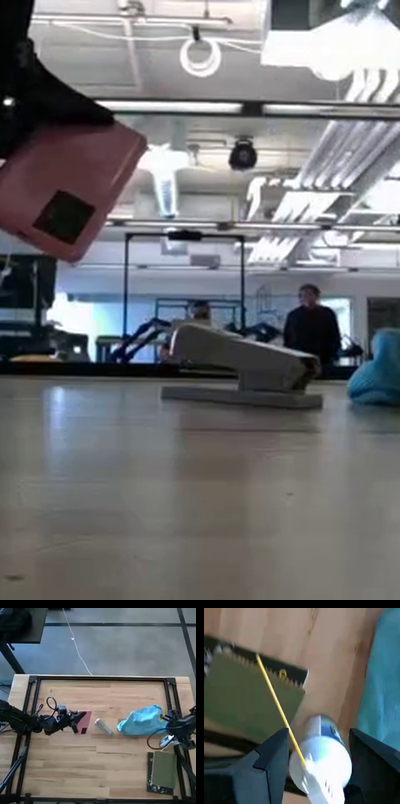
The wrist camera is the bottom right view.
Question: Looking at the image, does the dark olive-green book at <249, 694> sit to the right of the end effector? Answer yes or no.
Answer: no

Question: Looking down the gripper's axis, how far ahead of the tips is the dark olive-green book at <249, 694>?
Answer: Close to 209 millimeters.

